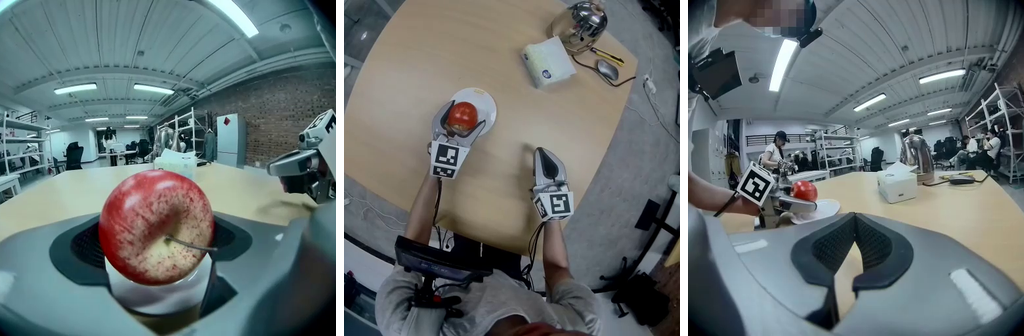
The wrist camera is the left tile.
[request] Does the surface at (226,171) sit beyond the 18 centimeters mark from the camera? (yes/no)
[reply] Yes.
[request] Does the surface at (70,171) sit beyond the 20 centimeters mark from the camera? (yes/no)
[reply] Yes.
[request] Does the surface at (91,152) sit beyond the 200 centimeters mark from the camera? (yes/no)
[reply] Yes.
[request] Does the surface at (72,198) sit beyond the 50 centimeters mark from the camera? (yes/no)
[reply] No.
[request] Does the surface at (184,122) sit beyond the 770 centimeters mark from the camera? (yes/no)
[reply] No.
